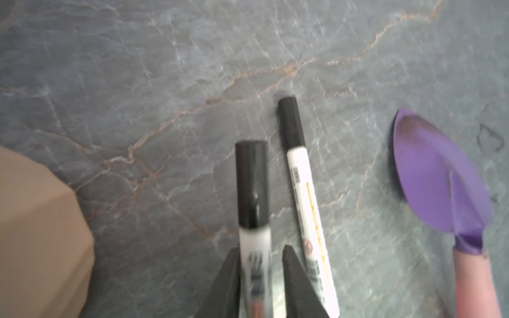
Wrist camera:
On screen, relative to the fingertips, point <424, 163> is higher.
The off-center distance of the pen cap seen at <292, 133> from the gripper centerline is 2.5 cm to the right.
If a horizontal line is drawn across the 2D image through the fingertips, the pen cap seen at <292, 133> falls above it.
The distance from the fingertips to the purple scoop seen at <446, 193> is 14.6 cm.
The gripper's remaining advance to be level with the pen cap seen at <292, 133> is 5.3 cm.
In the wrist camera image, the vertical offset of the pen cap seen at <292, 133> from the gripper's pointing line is 4.7 cm up.
